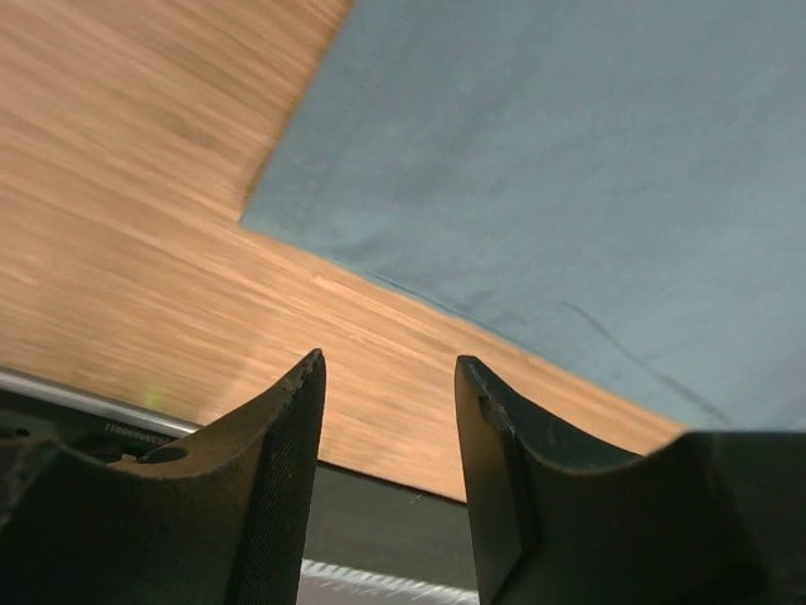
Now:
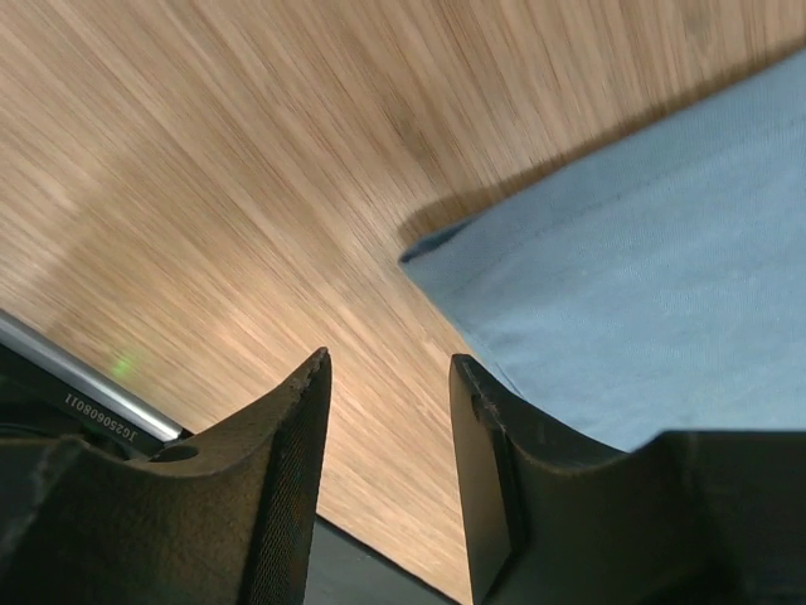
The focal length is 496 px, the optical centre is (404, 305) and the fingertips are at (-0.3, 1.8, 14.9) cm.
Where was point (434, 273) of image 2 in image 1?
[268, 219]
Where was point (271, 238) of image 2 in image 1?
[160, 248]
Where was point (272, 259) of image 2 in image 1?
[170, 262]
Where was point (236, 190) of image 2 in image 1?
[117, 224]
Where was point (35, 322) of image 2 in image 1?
[59, 376]
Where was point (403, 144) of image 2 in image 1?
[193, 142]
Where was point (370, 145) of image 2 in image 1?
[174, 153]
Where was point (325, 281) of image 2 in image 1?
[213, 262]
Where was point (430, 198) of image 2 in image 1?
[236, 170]
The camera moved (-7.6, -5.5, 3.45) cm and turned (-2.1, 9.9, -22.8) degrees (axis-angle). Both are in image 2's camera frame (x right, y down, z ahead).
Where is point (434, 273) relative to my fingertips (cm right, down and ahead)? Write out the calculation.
Same point in image 1: (268, 219)
Lens distortion: small
With the camera's turn undone = (268, 219) rotated by (2.1, -9.9, 22.8) degrees = (223, 128)
Disparity in x = 223 - 434 = -211 px
Pixels from centre = 223 - 404 = -181 px
Depth = (focal length * move right - pixels from centre * move ahead) / disparity = (496 * (-7.6) - (-181) * 3.45) / (-211) = (-3769.6 - (-624.45)) / (-211) = -3145.15 / (-211) = 14.9 cm
Right of the camera = (x - centre x) * depth / focal length = (434 - 404) * 14.9 / 496 = 0.9 cm
Down from the camera = (y - centre y) * depth / focal length = (273 - 305) * 14.9 / 496 = -1.0 cm
Offset = (right, down, depth) - fingertips = (0.9, -1.0, 14.9) - (-0.3, 1.8, 14.9) = (1.2, -2.8, 0.0) cm
Between the fingers? no
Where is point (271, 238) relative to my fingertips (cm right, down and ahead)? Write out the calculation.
Same point in image 1: (160, 248)
Lens distortion: small
With the camera's turn undone = (160, 248) rotated by (2.1, -9.9, 22.8) degrees = (94, 104)
Disparity in x = 94 - 271 = -177 px
Pixels from centre = 94 - 404 = -310 px
Depth = (focal length * move right - pixels from centre * move ahead) / disparity = (496 * (-7.6) - (-310) * 3.45) / (-177) = (-3769.6 - (-1069.5)) / (-177) = -2700.1 / (-177) = 15.3 cm
Right of the camera = (x - centre x) * depth / focal length = (271 - 404) * 15.3 / 496 = -4.1 cm
Down from the camera = (y - centre y) * depth / focal length = (238 - 305) * 15.3 / 496 = -2.1 cm
Offset = (right, down, depth) - fingertips = (-4.1, -2.1, 15.3) - (-0.3, 1.8, 14.9) = (-3.8, -3.9, 0.4) cm
Between the fingers? no
